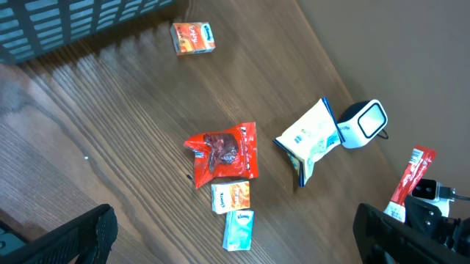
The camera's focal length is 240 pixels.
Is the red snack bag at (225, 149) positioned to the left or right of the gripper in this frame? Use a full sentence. Relative to the end effector, the red snack bag at (225, 149) falls on the left.
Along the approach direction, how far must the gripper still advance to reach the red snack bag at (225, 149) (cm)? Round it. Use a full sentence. The forward offset of the red snack bag at (225, 149) from the gripper's fingertips along the tool axis is 30 cm.
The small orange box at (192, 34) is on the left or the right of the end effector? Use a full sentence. Horizontally, the small orange box at (192, 34) is offset from the gripper to the left.
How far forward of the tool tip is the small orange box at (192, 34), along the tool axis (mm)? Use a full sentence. In the pointing direction, the distance still to close between the jaws and the small orange box at (192, 34) is 400 mm.
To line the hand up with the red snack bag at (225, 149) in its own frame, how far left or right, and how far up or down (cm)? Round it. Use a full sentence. Aligning the claw with the red snack bag at (225, 149) in the gripper frame takes 2 cm to the left and 14 cm down.
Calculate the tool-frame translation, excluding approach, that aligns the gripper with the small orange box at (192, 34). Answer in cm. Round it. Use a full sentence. To center the small orange box at (192, 34) on the tool axis, the gripper moves 8 cm to the left and 4 cm up.
